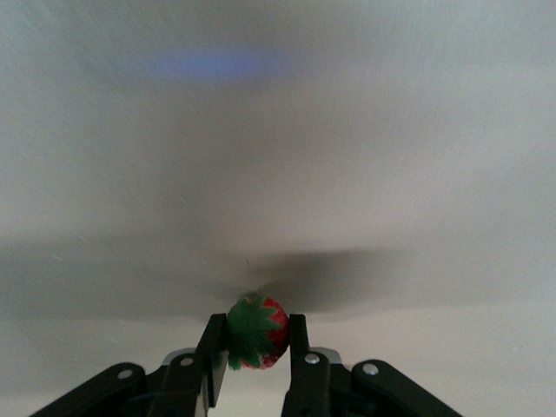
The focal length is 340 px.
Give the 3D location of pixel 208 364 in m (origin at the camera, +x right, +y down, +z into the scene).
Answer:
(-0.026, 0.057, 0.123)

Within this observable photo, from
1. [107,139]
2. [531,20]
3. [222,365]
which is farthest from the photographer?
[222,365]

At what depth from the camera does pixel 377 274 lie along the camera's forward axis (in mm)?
152

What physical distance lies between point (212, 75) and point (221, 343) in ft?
0.348

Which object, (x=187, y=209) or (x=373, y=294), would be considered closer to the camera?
(x=187, y=209)

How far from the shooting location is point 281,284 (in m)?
0.158

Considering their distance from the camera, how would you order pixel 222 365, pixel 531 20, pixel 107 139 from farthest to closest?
pixel 222 365 > pixel 107 139 > pixel 531 20

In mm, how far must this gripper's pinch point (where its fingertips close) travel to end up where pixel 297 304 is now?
23

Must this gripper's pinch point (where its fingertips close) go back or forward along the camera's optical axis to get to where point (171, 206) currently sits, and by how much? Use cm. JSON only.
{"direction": "back", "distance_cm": 2.8}

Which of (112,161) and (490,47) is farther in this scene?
(112,161)

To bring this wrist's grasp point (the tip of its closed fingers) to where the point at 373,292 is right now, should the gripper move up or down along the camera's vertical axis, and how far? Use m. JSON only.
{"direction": "up", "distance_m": 0.021}

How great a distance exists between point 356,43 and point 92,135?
95 millimetres

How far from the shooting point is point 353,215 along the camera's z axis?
5.32 inches

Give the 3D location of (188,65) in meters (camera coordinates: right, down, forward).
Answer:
(-0.029, -0.046, 0.106)

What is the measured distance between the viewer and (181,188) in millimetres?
131

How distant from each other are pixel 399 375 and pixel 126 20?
0.451 ft

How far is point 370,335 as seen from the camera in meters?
0.177

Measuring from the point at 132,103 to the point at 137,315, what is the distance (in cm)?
11.2

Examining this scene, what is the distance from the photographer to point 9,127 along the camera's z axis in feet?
0.390

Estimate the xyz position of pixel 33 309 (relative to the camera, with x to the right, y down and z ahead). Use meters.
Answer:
(-0.129, 0.052, 0.174)

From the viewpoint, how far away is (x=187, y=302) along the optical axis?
16.7cm

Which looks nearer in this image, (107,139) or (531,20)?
(531,20)

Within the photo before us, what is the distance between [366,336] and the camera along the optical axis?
17.7 centimetres

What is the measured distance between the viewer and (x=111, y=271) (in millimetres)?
157

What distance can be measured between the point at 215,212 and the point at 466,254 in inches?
4.29

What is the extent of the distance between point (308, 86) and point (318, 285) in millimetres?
90

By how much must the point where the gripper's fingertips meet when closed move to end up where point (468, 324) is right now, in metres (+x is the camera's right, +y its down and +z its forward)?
(0.107, -0.001, 0.006)
